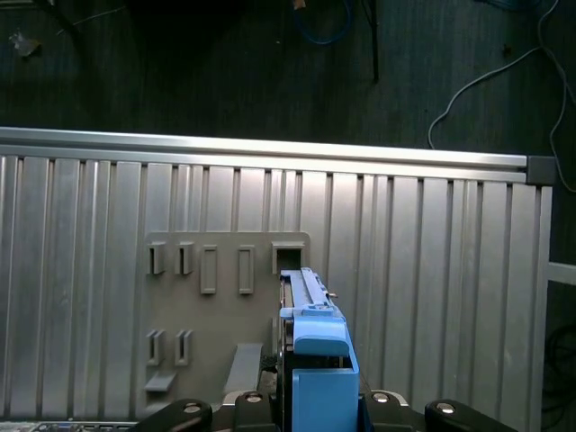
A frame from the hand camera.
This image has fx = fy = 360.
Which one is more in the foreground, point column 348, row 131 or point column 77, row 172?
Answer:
Closer: point column 77, row 172
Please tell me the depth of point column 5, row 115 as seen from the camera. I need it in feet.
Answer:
4.2 feet, roughly.
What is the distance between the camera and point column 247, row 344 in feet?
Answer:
Depth: 1.5 feet.
